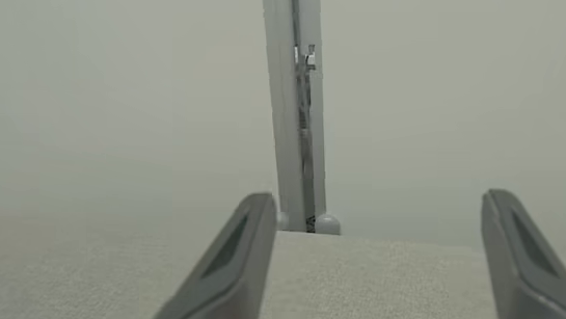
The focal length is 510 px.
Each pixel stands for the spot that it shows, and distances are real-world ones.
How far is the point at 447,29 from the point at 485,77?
0.256 feet

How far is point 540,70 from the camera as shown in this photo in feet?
1.955

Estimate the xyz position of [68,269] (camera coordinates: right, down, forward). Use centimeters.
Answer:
(-16.7, 8.7, 43.6)

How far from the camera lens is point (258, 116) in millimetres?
744

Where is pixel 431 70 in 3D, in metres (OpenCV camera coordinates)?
(0.191, -0.116, 0.646)

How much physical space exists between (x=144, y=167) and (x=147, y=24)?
0.220 meters

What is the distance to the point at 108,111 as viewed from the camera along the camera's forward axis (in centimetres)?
82.4

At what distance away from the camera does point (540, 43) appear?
0.585 m

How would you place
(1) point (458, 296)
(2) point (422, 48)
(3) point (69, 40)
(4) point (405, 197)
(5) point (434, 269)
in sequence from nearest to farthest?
(1) point (458, 296) < (5) point (434, 269) < (2) point (422, 48) < (4) point (405, 197) < (3) point (69, 40)

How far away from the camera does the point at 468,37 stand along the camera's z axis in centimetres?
61.4

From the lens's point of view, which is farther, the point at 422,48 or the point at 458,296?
the point at 422,48

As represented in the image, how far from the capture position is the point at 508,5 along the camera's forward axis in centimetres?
58.5

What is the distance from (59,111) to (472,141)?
623 millimetres

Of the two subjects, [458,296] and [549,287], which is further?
[458,296]

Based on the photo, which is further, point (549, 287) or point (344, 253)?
point (344, 253)

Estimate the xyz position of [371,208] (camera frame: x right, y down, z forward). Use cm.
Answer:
(13.0, 7.3, 75.0)

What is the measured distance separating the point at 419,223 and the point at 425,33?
27.3 cm

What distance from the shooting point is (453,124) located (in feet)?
2.163

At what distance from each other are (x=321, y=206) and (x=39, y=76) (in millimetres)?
466

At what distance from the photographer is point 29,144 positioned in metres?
0.900

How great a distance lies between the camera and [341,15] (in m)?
0.664

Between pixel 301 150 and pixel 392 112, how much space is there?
0.495 feet

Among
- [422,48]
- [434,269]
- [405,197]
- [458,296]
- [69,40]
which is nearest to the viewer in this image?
[458,296]
